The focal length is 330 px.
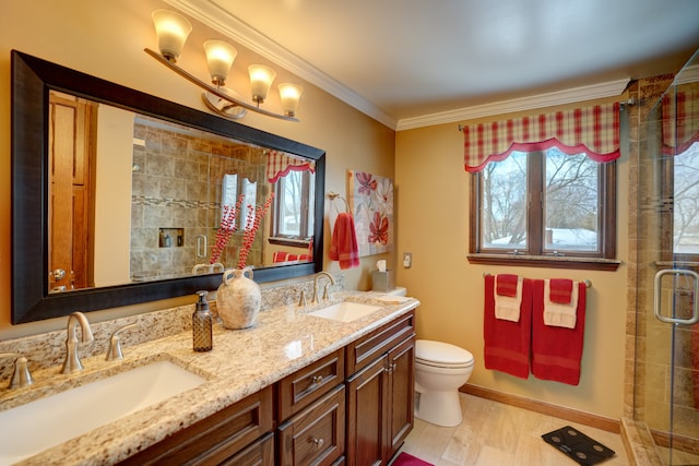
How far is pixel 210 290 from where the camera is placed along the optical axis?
5.01ft

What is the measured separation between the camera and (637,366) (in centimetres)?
219

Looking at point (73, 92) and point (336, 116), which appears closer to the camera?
point (73, 92)

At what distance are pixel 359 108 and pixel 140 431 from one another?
2365mm

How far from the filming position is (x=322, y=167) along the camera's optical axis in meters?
2.19

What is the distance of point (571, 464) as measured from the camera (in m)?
1.94

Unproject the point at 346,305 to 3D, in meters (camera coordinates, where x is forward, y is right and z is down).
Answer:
(2.13, -0.02, 0.46)

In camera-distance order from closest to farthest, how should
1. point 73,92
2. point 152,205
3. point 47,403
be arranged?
point 47,403 < point 73,92 < point 152,205

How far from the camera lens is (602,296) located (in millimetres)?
2303

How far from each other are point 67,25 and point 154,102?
315mm

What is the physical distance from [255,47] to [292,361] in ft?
5.11

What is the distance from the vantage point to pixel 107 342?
1164mm

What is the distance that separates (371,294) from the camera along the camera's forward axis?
2377mm

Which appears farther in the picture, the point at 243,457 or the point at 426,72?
the point at 426,72

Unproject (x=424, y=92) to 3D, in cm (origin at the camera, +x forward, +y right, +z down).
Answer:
(243, 55, -103)

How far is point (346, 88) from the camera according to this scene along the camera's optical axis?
2346 mm

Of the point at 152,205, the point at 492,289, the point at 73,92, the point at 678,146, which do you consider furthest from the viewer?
the point at 492,289

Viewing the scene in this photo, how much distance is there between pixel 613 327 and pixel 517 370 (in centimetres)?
70

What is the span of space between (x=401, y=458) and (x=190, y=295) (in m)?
1.57

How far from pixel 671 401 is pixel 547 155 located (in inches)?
66.3

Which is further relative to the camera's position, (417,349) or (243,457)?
(417,349)

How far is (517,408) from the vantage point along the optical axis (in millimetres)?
2537

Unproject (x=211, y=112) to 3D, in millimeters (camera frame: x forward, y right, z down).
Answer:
(1512, -629, -547)
